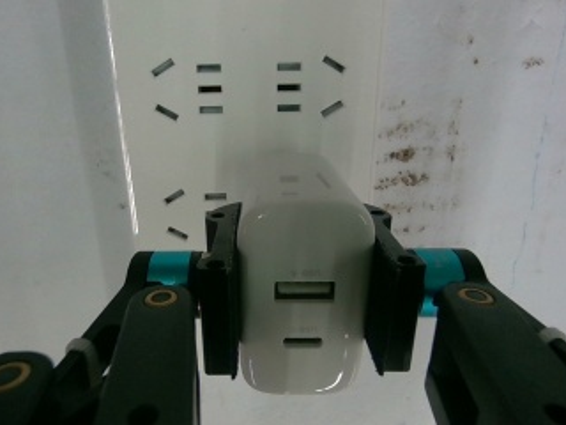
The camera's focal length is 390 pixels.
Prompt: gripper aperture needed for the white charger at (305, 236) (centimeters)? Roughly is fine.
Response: About 3 cm.

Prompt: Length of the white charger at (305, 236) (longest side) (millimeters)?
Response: About 74 mm.

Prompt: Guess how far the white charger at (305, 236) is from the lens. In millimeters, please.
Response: About 84 mm.

